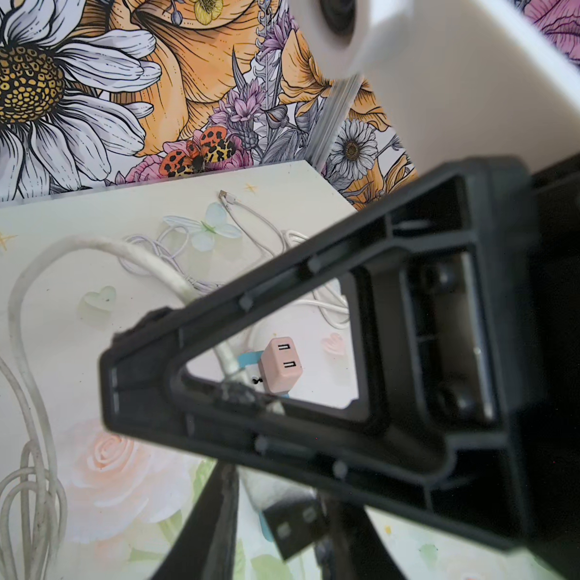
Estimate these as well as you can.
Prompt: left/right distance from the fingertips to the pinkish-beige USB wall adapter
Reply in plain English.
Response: Close to 2 mm right.

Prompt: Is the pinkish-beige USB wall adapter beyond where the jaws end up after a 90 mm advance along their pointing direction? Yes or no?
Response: Yes

